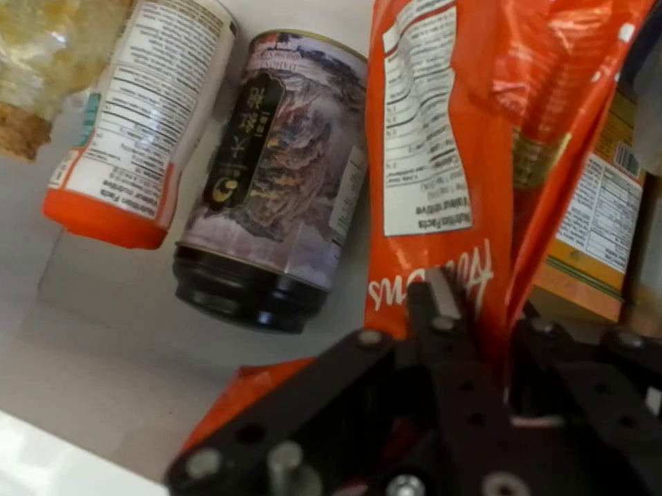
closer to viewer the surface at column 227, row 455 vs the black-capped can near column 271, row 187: The surface at column 227, row 455
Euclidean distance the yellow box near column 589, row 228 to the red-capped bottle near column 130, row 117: 22.2 centimeters
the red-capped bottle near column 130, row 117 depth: 25.1 centimeters
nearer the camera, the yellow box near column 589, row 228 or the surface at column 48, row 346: The yellow box near column 589, row 228
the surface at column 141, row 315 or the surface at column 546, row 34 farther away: The surface at column 141, row 315
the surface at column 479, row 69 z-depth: 14.6 centimeters
